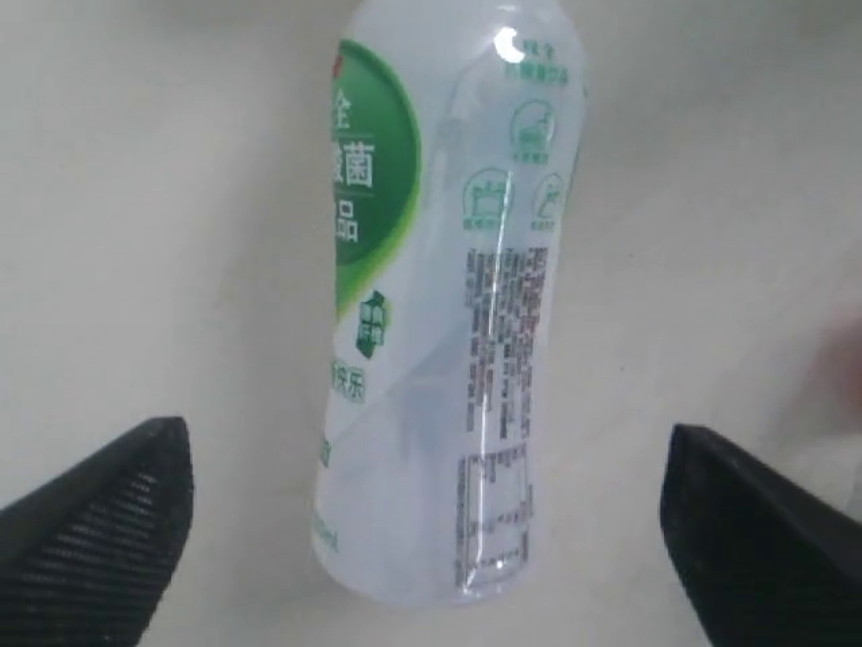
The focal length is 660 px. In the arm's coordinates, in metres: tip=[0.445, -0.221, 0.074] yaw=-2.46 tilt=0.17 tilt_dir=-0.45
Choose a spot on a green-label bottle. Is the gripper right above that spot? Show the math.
Green-label bottle: pixel (443, 310)
Spot straight below the gripper: (445, 405)
Offset right in the picture ≈ 0.000 m
Offset up in the picture ≈ 0.022 m
Picture right, in the arm's axes = (cos(yaw), sin(yaw)) = (cos(-2.46), sin(-2.46)) = (-0.777, -0.630)
Picture up, in the arm's axes = (-sin(yaw), cos(yaw)) = (0.630, -0.777)
Move = offset right · picture right + offset up · picture up = 0.000 · (-0.777, -0.630) + 0.022 · (0.630, -0.777) = (0.014, -0.017) m
New position = tip + move = (0.445, -0.221) + (0.014, -0.017) = (0.459, -0.238) m
Distance to move = √(0.014² + (-0.017)²) = 0.022 m
Lined up (within 0.02 m)? 0.022 ≥ 0.02, so no
